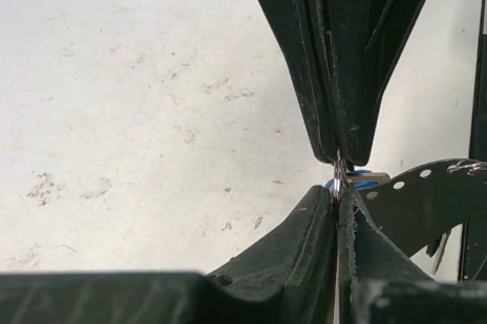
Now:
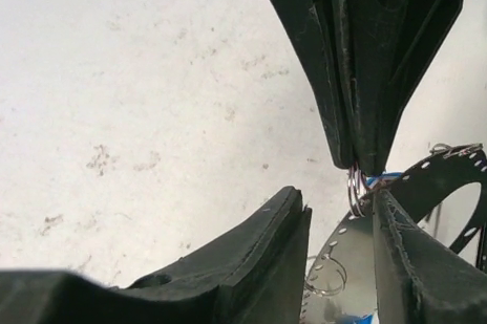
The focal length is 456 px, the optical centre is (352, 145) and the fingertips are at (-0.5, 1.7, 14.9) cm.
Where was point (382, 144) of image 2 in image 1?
[364, 123]
